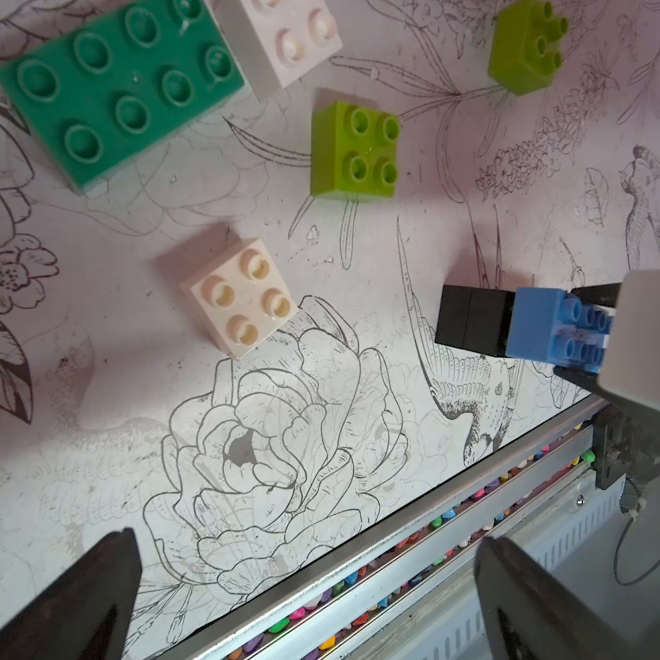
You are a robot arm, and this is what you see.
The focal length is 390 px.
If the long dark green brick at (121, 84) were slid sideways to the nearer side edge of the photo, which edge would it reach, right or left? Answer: Left.
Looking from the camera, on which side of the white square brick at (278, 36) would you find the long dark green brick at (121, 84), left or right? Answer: Left.
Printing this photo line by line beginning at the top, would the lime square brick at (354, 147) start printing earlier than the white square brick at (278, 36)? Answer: No.
